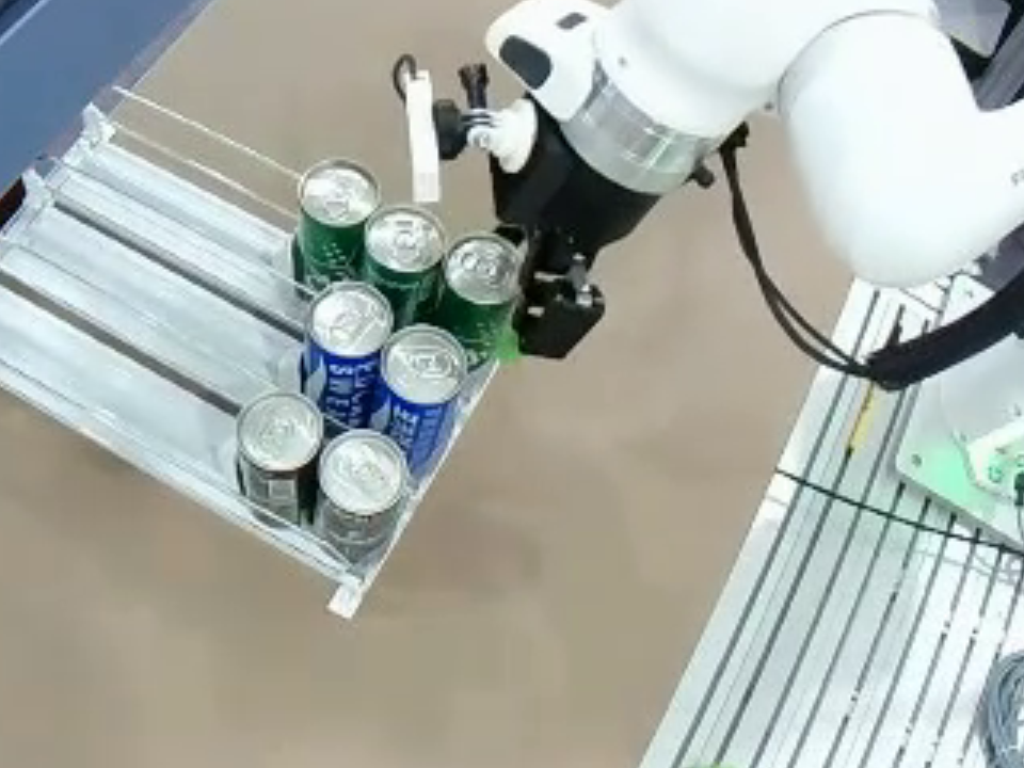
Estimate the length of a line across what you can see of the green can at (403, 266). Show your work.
Physical size ≈ 4.7 cm
Edge pixels: (362, 263), (439, 270)
Size in pixels = sqrt((439 - 362)^2 + (270 - 263)^2) = 77 px
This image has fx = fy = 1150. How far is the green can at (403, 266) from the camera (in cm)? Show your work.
Depth = focal length * physical size / size in pixels = 1150 * 4.7 / 77 = 70.2 cm
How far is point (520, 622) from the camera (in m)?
0.765
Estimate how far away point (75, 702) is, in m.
0.722
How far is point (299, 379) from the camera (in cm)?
81.2
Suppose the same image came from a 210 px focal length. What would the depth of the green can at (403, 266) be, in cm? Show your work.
Depth = focal length * physical size / size in pixels = 210 * 4.7 / 77 = 12.8 cm
